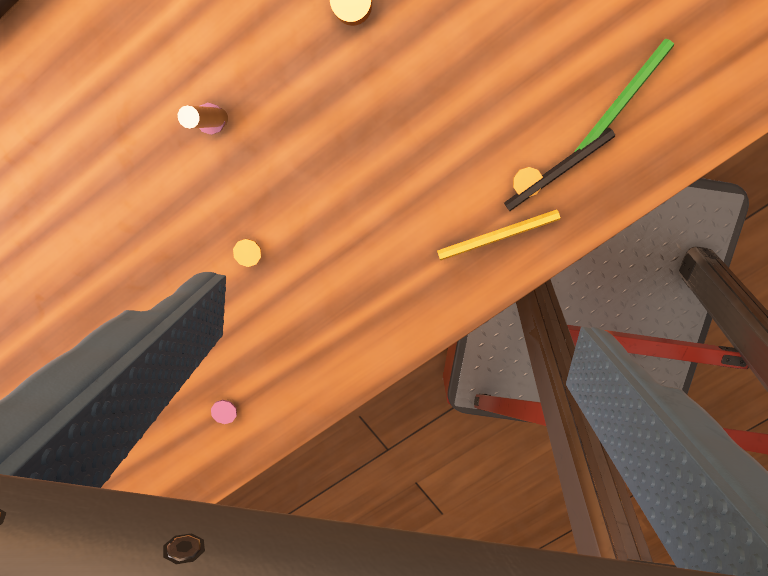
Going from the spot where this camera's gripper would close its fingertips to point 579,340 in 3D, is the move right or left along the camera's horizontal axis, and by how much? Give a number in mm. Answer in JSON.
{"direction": "right", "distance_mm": 65}

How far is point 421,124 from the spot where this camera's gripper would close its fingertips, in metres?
0.43

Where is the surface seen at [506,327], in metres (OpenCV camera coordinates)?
(0.269, 0.087, 1.241)

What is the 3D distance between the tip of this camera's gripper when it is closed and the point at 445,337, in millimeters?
463

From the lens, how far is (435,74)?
58.1 centimetres

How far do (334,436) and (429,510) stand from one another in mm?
354

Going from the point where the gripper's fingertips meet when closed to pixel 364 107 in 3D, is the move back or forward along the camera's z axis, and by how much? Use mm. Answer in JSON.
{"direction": "forward", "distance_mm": 384}

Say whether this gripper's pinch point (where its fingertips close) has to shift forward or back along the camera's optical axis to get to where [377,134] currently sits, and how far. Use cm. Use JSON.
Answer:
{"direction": "forward", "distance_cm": 39.2}

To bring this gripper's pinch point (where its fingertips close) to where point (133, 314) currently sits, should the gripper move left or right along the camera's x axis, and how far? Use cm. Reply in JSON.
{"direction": "left", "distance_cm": 7.5}

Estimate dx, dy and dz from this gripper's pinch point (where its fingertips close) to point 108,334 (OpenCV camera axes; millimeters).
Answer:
(-75, -4, -66)

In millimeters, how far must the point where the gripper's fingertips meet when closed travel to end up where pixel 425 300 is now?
445

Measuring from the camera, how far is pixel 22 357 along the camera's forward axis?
0.69m

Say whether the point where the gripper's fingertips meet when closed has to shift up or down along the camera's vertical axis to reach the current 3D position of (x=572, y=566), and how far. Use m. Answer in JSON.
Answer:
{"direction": "down", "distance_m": 0.021}

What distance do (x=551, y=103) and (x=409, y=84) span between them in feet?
0.49

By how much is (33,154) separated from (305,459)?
1.15 metres

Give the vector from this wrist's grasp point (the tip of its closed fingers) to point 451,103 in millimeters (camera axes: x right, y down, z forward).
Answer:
(65, -208, 381)

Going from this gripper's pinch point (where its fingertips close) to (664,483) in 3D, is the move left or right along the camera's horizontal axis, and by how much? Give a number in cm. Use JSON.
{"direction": "right", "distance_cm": 6.2}

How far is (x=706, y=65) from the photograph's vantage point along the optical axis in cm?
57.2

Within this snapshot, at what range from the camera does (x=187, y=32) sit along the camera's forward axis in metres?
0.57

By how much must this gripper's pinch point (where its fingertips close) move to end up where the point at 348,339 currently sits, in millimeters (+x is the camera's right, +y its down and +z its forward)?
(-48, 45, 460)
